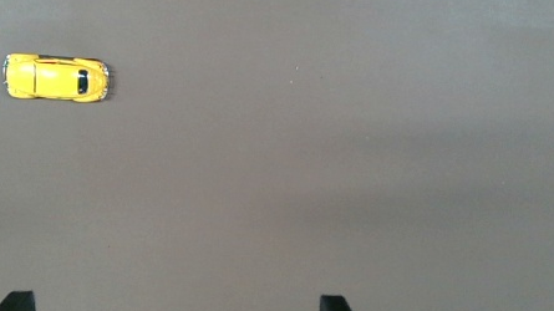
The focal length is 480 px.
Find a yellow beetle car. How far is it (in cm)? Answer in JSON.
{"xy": [31, 75], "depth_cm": 49.6}
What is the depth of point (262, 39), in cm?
52.6
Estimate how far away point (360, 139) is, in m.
0.55
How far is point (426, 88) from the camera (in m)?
0.54
